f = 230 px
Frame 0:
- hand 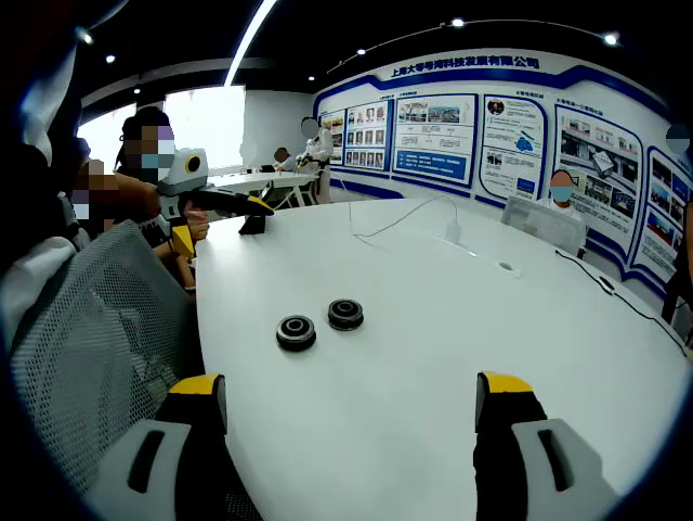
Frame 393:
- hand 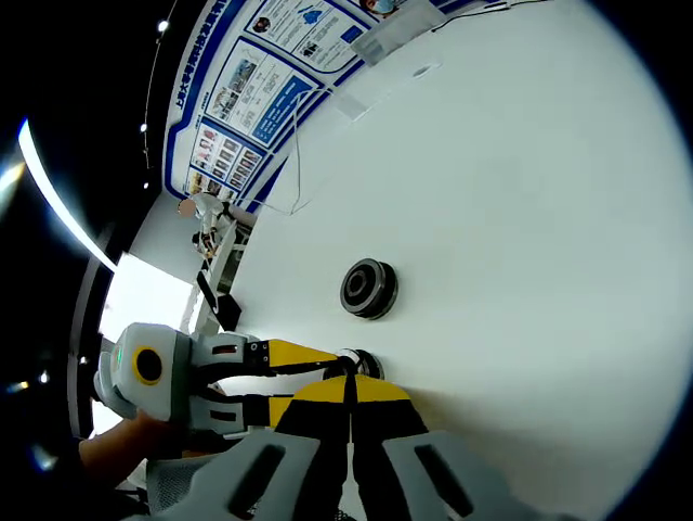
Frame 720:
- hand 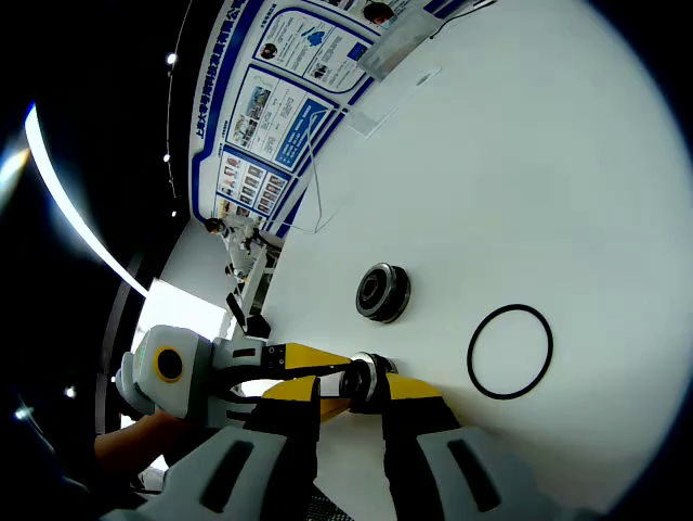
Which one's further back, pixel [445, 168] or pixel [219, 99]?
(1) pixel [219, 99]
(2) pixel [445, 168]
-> 1
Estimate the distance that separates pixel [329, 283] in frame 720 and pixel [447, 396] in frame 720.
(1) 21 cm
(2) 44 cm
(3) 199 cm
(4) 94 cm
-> 1
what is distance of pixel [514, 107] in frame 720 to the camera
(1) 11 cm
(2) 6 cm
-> 1
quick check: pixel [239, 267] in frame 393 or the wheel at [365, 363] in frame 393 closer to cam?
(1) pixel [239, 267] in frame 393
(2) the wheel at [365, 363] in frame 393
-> 2
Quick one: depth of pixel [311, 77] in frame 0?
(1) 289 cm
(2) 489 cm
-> 1
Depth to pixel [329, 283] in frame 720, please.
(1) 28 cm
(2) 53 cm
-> 1
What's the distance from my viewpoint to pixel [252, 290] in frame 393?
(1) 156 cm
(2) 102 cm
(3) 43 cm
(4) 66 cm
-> 3
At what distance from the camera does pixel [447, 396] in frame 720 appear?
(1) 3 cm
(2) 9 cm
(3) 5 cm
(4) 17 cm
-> 2
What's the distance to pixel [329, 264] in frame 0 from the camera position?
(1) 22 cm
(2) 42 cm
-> 2
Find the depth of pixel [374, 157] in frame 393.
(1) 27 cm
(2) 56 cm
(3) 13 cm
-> 1
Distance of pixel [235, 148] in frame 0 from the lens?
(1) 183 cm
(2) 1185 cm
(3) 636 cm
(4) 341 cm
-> 4
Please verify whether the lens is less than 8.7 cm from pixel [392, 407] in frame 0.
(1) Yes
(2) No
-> 2
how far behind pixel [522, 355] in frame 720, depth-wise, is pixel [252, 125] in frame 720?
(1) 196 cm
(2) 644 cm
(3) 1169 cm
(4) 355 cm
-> 1
